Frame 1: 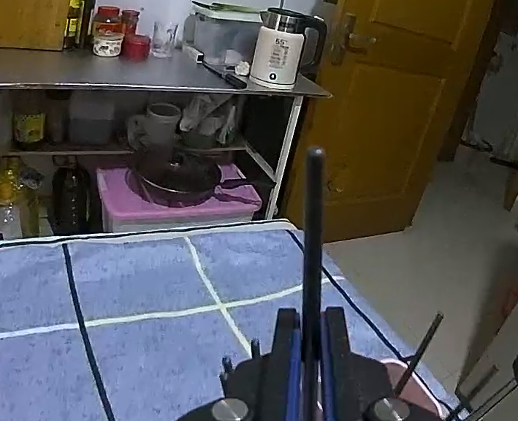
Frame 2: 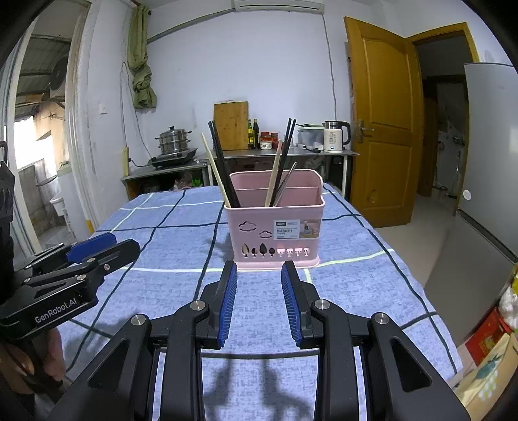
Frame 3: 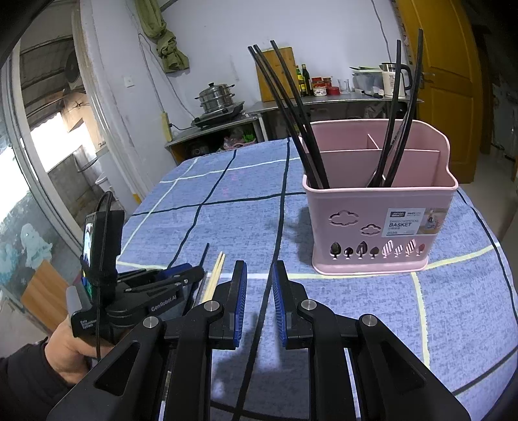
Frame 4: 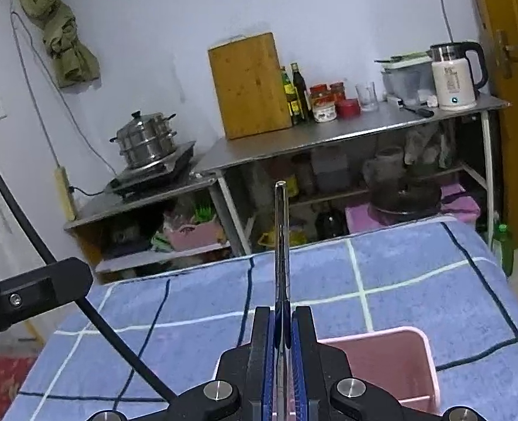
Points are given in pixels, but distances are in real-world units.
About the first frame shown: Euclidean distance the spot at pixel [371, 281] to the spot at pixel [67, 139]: 4 feet
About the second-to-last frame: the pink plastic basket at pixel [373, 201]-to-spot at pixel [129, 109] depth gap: 3 feet
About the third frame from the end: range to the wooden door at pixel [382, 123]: 4 feet
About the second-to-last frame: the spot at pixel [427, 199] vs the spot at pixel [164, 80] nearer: The spot at pixel [427, 199]
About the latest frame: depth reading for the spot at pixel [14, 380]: 5 feet
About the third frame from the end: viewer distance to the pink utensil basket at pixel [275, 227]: 1 foot
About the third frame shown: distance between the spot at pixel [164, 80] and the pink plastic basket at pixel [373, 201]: 6 feet
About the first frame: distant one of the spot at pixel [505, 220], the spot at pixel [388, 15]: The spot at pixel [505, 220]
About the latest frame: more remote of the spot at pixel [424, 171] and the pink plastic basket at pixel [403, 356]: The spot at pixel [424, 171]
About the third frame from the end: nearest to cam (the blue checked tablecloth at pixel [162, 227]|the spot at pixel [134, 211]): The blue checked tablecloth at pixel [162, 227]
